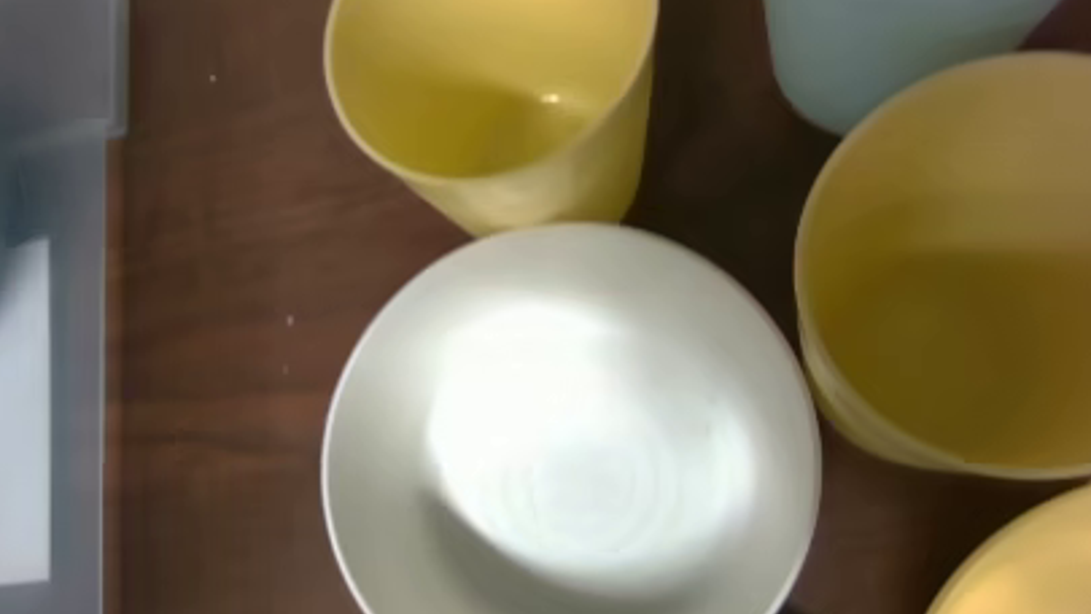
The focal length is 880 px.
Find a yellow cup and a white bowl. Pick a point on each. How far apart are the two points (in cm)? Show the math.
Yellow cup: pixel (486, 36), depth ~ 24.0 cm
White bowl: pixel (569, 453), depth ~ 25.2 cm
Gap across the image ~ 11.8 cm
Depth gap = 25.2 - 24.0 = 1.2 cm
Total distance = sqrt(gap across the image**2 + depth gap**2) = sqrt(11.8**2 + 1.2**2) = 11.9 cm
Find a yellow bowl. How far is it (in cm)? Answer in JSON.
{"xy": [1043, 241], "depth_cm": 19.2}
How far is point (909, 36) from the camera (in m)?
0.180
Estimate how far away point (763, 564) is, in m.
0.205
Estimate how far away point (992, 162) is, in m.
0.179
